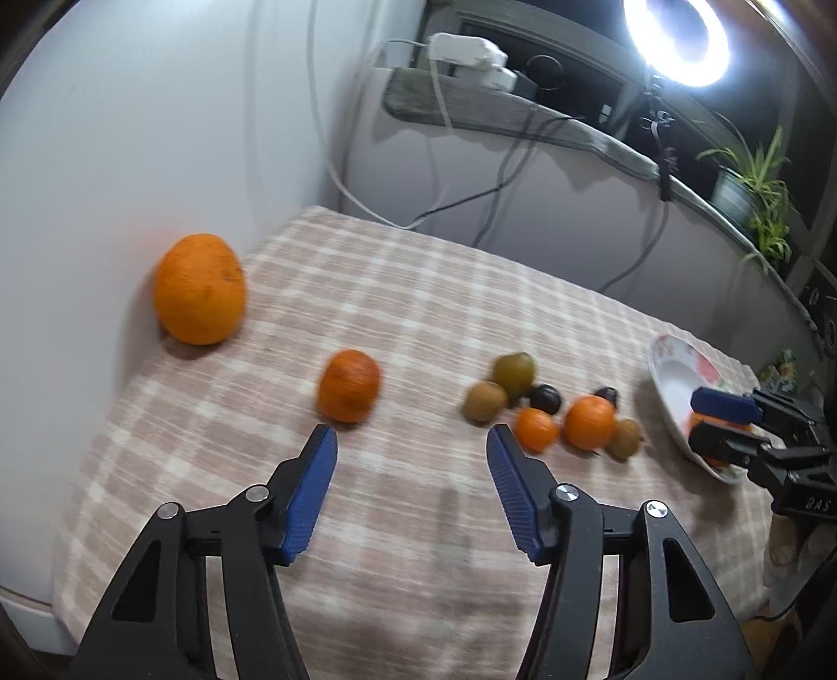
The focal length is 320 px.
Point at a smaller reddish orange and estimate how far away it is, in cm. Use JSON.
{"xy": [349, 386], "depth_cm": 15.5}
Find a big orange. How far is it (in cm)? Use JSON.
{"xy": [200, 289], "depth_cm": 15.6}
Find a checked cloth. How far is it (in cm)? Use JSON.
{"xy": [418, 292], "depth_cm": 27.0}
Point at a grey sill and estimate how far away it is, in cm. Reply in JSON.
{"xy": [523, 112], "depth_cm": 33.9}
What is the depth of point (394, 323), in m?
0.239
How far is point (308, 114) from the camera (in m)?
0.273
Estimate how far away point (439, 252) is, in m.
0.326
